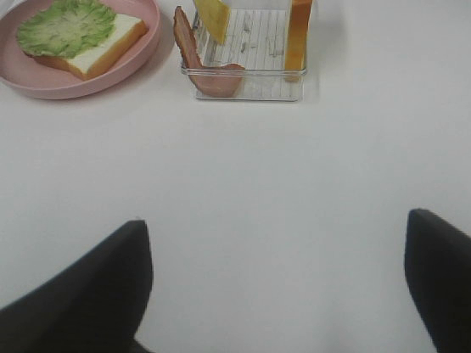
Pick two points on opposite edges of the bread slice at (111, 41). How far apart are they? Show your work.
True span ~ 11.2 cm
Opposite edges: (59, 68), (145, 25)
Span in pixels = sqrt((145 - 59)**2 + (68 - 25)**2) = 96 px
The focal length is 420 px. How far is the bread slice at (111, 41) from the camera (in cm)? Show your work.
Depth = focal length * true span / span in pixels = 420 * 11.2 / 96 = 49.0 cm
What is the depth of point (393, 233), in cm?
36.6
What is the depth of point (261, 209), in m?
0.384
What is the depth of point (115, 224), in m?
0.379
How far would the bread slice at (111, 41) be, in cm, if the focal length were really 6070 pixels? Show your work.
Depth = focal length * true span / span in pixels = 6070 * 11.2 / 96 = 708.2 cm
